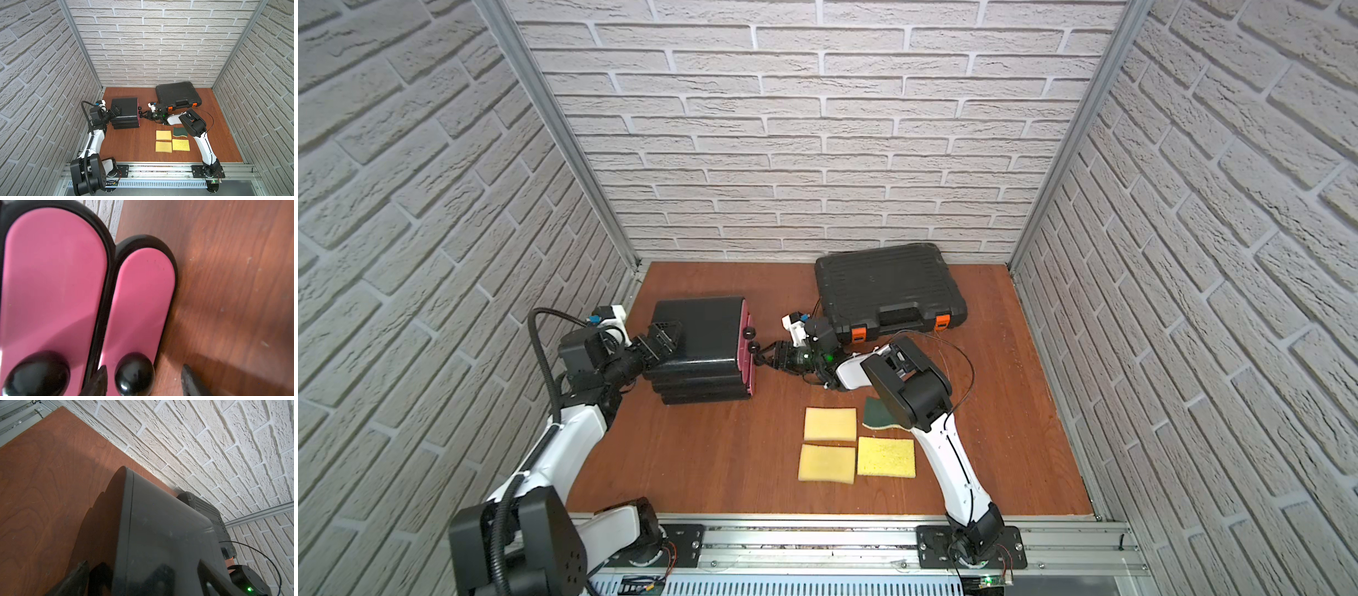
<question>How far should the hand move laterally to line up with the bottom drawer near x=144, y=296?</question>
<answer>My estimate is 0.1 cm left.</answer>
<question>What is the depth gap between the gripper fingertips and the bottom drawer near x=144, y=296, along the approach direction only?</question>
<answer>Around 2.4 cm to go.</answer>
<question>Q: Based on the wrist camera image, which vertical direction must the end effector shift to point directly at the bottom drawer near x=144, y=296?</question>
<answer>Up, in its own frame.</answer>
